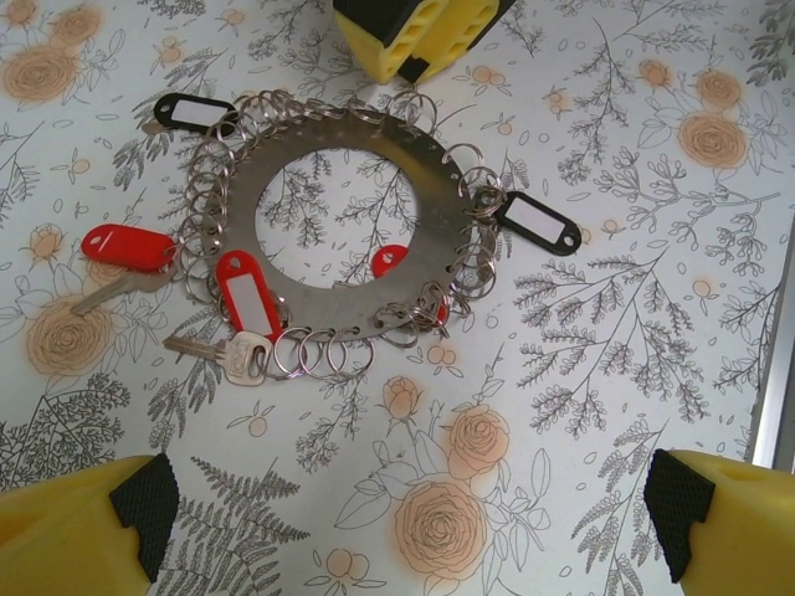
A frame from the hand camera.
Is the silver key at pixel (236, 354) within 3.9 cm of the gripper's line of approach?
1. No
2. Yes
1
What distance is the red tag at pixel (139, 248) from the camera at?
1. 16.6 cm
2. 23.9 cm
2
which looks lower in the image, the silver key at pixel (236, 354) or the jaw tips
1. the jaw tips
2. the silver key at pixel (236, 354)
1
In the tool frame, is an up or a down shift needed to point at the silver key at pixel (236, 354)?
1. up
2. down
2
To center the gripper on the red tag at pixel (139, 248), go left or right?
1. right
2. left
2
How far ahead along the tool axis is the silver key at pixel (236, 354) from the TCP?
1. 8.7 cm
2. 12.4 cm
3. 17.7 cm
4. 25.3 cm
2
